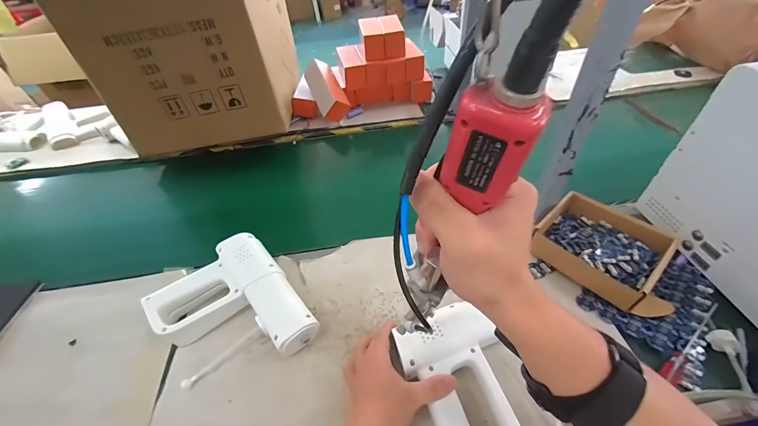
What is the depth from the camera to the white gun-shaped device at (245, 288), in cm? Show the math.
Opposite edges: (181, 387), (303, 302)
Physical size across the line of sight ≈ 22.0 cm
Size in the image = √((303 − 181)² + (387 − 302)²) = 149 px
Focal length ≈ 320 px
Depth = focal length × physical size ÷ size in the image = 320 × 22.0 ÷ 149 = 47.2 cm
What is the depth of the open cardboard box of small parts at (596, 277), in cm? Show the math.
Opposite edges: (532, 236), (674, 307)
Physical size across the line of sight ≈ 25.4 cm
Size in the image = √((674 − 532)² + (307 − 236)²) = 159 px
Depth = focal length × physical size ÷ size in the image = 320 × 25.4 ÷ 159 = 51.1 cm
